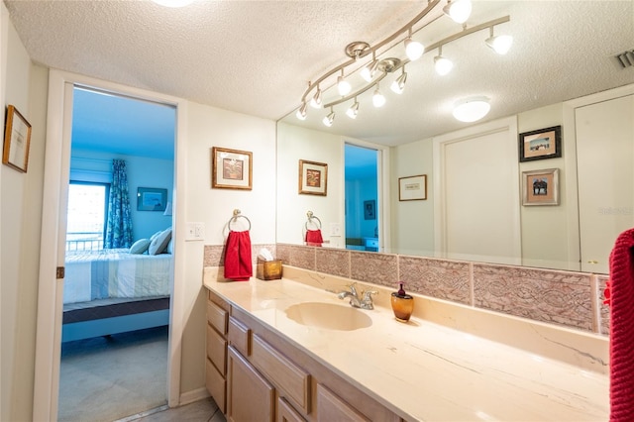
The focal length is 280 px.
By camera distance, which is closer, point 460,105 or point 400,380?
point 400,380

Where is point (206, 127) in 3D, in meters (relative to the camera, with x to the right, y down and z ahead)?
(-0.80, -0.60, 2.02)

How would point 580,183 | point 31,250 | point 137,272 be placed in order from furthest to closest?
point 137,272 > point 31,250 > point 580,183

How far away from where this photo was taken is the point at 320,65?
1496 mm

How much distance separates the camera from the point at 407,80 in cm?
139

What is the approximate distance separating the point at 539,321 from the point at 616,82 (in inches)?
29.4

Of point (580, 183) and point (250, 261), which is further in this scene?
point (250, 261)

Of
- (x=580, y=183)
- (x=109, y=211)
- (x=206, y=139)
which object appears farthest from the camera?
(x=109, y=211)

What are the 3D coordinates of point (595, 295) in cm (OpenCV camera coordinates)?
(77, 23, 78)

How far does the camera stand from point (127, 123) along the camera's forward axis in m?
3.12

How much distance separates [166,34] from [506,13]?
1.38m

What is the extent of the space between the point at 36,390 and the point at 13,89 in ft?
4.95

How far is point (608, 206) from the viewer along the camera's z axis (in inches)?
32.4

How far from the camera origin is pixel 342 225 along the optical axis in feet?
6.00

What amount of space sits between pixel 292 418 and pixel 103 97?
2884 millimetres

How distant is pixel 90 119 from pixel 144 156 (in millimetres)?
1696

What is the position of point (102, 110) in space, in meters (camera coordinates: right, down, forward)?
(-2.12, -0.99, 2.76)

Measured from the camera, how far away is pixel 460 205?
1180mm

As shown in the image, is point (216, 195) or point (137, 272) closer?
point (216, 195)

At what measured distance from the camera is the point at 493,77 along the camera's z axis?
1.10 meters

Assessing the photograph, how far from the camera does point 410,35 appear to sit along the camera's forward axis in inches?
44.7

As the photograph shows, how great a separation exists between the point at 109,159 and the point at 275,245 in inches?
150

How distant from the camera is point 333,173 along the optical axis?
1936 mm
